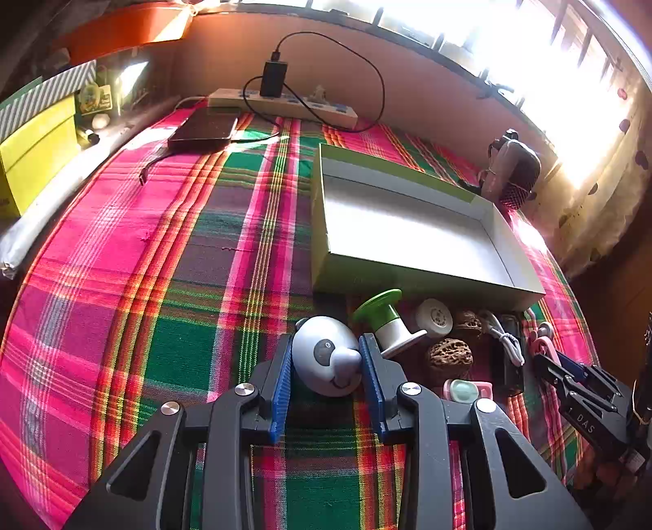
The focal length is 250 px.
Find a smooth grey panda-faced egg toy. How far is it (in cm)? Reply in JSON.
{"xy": [327, 354], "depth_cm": 10.8}
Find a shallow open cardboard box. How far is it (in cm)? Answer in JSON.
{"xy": [408, 228], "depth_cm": 22.6}
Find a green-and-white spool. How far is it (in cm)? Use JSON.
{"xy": [384, 322], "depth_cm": 12.9}
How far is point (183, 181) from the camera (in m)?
0.189
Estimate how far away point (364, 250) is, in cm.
19.1
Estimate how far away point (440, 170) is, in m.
0.382
